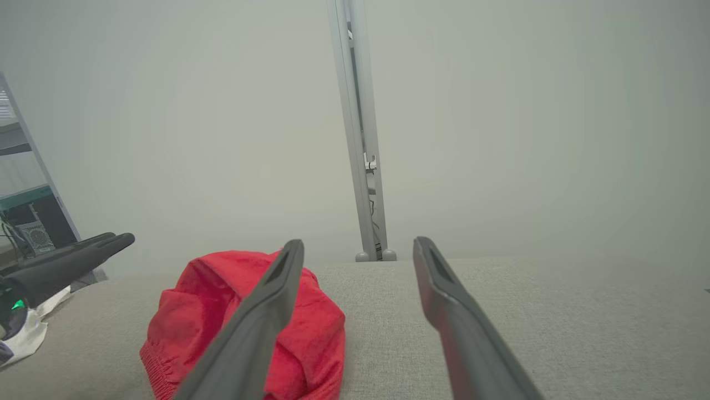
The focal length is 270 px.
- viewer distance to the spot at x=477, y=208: 674 millimetres.
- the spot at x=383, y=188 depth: 699 millimetres.
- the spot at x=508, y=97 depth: 582 millimetres.
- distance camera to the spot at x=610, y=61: 527 millimetres.
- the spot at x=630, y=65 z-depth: 522 millimetres.
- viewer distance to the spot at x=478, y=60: 567 millimetres.
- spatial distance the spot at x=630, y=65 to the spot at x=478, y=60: 304 millimetres.
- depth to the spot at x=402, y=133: 645 millimetres.
